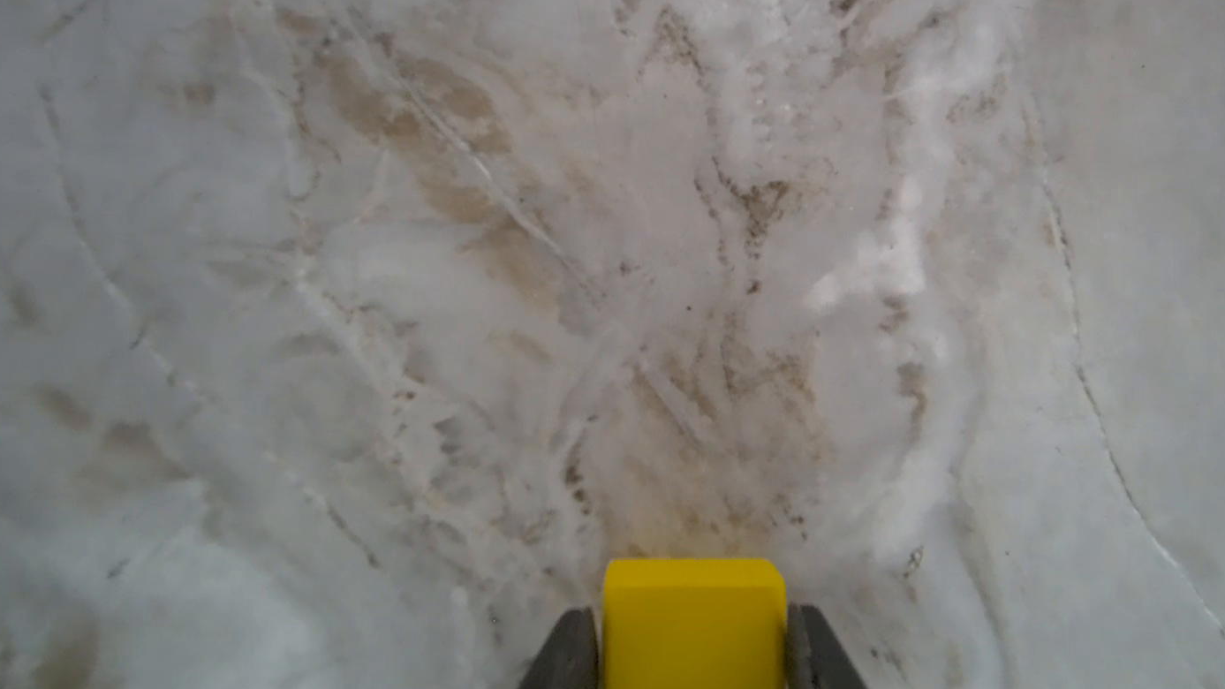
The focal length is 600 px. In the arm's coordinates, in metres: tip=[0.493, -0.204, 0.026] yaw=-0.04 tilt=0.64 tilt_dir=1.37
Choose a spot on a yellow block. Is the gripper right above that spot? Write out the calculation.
Yellow block: pixel (691, 688)
Going straight down, the gripper lands at: (694, 655)
Gap right in the picture ≈ -0.002 m
Gap up in the picture ≈ -0.002 m
Picture right, in the arm's axes = (cos(yaw), sin(yaw)) = (cos(-0.04), sin(-0.04)) = (0.999, -0.040)
Picture up, in the arm's axes = (-sin(yaw), cos(yaw)) = (0.040, 0.999)
Move = gap right × picture right + gap up × picture up = -0.002 × (0.999, -0.040) + (-0.002) × (0.040, 0.999) = (-0.002, -0.002) m
Target = tip + move = (0.493, -0.204) + (-0.002, -0.002) = (0.491, -0.206) m
Distance to move = √((-0.002)² + (-0.002)²) = 0.003 m
Lined up (within 0.02 m)? 0.003 < 0.02, so yes
